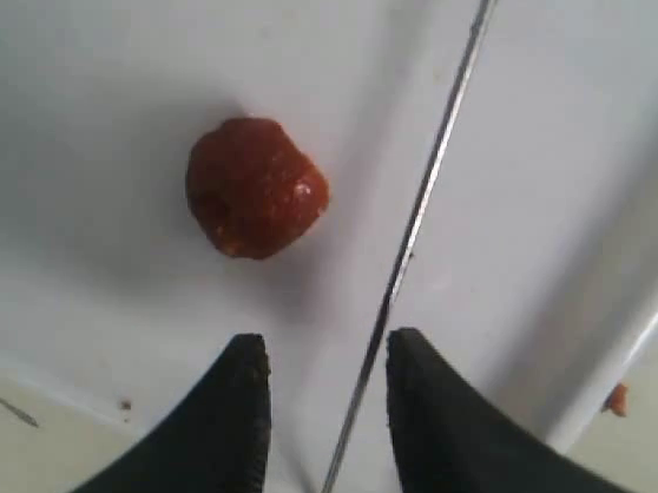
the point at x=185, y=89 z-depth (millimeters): 125
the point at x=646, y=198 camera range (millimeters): 126
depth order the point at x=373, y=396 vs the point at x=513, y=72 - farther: point at x=373, y=396
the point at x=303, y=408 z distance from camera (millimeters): 150
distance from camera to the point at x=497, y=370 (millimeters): 144
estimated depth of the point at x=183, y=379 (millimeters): 149
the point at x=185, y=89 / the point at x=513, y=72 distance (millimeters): 70
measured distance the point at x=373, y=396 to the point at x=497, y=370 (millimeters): 31
